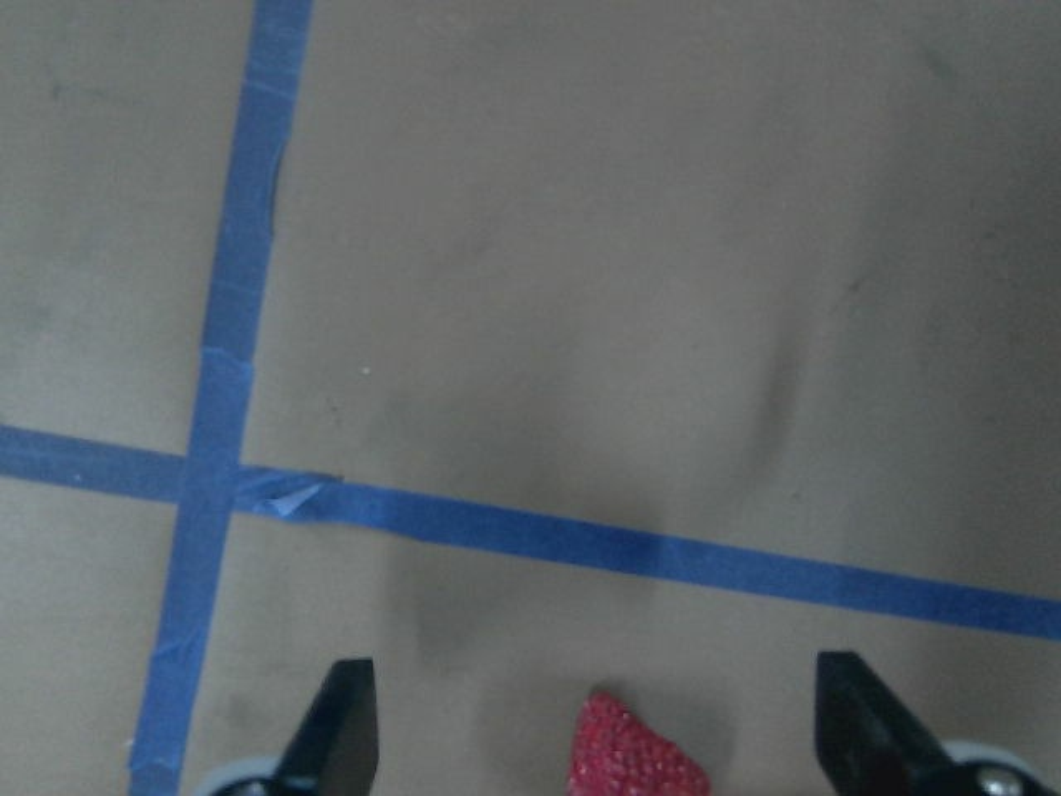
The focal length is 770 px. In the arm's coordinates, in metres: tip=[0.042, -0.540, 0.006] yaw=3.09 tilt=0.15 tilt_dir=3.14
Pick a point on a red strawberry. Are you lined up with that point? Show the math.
Red strawberry: pixel (620, 758)
Where the gripper would land: (583, 661)
Offset right in the image ~ 0.004 m
Offset up in the image ~ -0.013 m
Image right, in the arm's axes = (cos(yaw), sin(yaw)) = (cos(3.09), sin(3.09)) = (-0.999, 0.052)
Image up, in the arm's axes = (-sin(yaw), cos(yaw)) = (-0.052, -0.999)
Move = offset right * image right + offset up * image up = 0.004 * (-0.999, 0.052) + (-0.013) * (-0.052, -0.999) = (-0.003, 0.013) m
Target = tip + move = (0.042, -0.540) + (-0.003, 0.013) = (0.039, -0.527) m
Length of the move = sqrt((-0.003)**2 + 0.013**2) = 0.013 m
Lined up (within 0.02 m)? 0.013 < 0.02, so yes
